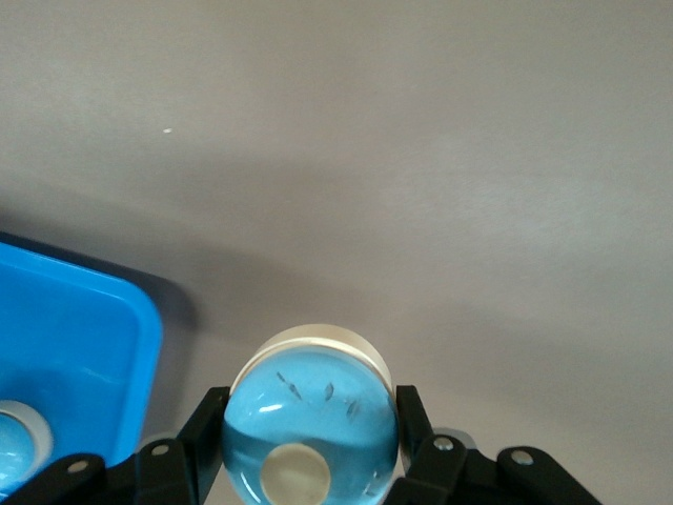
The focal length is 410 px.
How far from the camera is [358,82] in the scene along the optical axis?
0.28m

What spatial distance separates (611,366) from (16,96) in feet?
1.55

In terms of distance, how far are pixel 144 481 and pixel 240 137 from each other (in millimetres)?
233

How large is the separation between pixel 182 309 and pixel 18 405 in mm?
153

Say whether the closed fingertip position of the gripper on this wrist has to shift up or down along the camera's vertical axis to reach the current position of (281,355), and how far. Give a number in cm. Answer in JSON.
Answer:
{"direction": "up", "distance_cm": 2.7}

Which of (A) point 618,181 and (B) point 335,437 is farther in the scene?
(A) point 618,181

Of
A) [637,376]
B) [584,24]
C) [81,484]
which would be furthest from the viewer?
[637,376]

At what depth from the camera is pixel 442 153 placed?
11.06 inches

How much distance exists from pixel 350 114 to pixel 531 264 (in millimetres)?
167

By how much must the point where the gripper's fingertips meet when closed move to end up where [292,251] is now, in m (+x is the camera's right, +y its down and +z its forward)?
(-0.023, -0.061, 0.131)

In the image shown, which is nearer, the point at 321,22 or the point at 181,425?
the point at 321,22

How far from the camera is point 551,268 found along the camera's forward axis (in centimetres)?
29.1

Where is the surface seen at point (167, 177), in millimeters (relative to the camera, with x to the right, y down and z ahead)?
(-123, -55, 290)

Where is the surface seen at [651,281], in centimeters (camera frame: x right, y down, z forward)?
(22.5, 2.0, 29.0)

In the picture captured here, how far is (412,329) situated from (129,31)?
289 mm

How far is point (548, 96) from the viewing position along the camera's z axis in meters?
0.27

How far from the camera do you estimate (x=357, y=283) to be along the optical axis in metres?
0.30

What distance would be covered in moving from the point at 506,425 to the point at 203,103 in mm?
326

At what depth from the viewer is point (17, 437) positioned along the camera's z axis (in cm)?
29.8

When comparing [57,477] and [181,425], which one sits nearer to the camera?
[57,477]

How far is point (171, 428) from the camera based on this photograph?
1.051 ft

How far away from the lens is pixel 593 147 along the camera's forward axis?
0.910 ft

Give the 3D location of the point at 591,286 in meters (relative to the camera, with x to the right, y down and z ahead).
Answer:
(0.183, 0.024, 0.292)

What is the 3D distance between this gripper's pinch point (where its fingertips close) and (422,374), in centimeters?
16.3

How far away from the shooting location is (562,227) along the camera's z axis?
0.941 feet

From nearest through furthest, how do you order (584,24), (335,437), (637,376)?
(335,437)
(584,24)
(637,376)

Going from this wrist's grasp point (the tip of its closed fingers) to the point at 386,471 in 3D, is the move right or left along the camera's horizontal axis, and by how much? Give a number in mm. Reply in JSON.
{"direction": "right", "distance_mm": 26}
